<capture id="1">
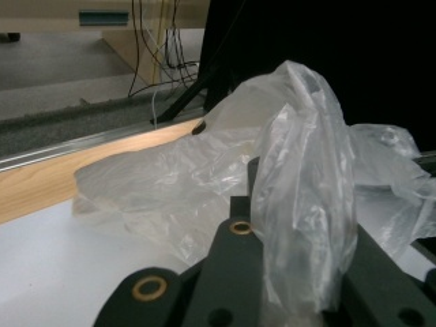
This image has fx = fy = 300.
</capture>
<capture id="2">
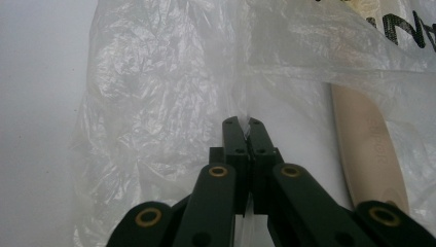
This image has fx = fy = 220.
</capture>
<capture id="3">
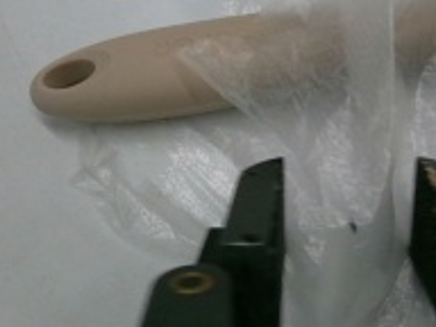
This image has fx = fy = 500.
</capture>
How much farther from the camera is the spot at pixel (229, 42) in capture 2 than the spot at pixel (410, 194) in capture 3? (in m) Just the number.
0.07
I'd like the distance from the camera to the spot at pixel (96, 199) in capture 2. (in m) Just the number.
0.09
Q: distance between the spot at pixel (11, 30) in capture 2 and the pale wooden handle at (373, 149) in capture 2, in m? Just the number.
0.23
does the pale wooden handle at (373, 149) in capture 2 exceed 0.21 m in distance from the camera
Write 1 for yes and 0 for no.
0
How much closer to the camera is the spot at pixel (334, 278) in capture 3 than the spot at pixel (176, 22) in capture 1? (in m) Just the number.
1.50
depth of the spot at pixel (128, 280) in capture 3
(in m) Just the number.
0.11
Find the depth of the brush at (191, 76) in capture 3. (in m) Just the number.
0.11
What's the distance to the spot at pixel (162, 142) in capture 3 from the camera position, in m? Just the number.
0.13
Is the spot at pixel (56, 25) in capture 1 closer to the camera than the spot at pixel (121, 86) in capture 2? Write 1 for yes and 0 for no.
0
